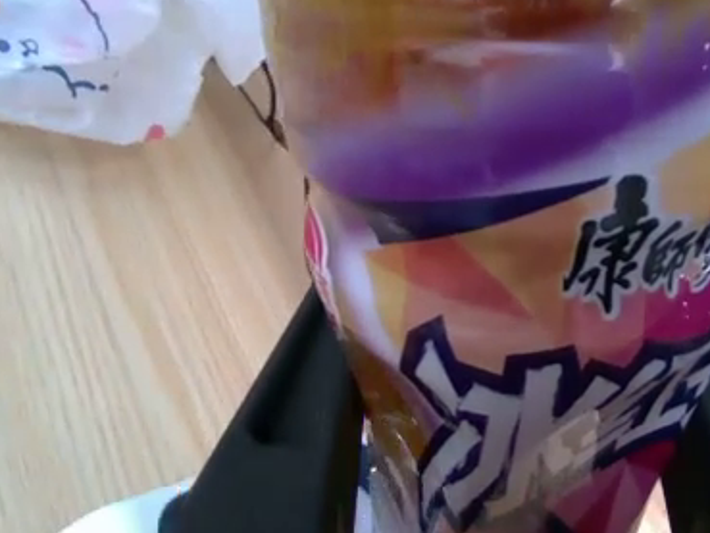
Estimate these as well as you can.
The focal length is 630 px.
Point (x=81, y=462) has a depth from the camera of 9 in.
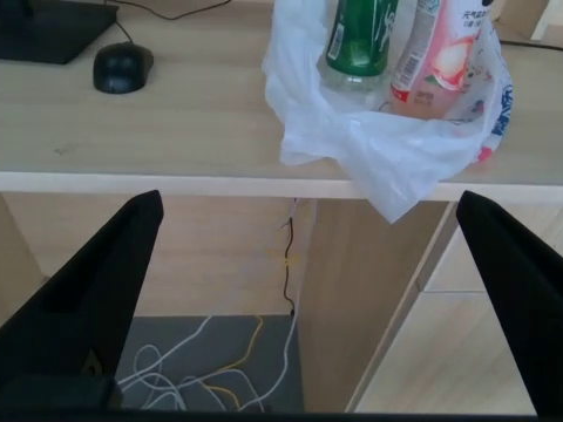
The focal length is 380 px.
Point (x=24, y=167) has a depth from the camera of 11 in.
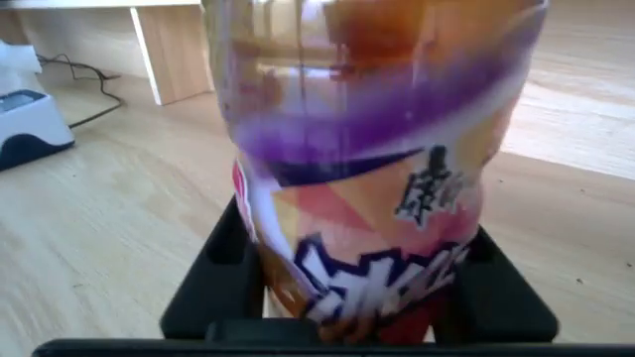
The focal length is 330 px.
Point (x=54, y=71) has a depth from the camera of 34 in.
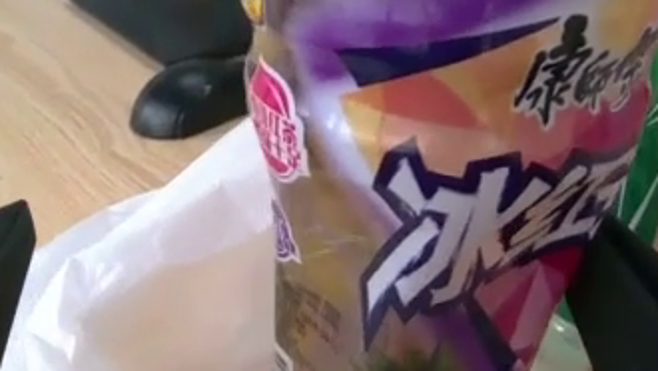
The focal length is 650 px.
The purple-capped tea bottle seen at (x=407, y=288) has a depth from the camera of 4 in.
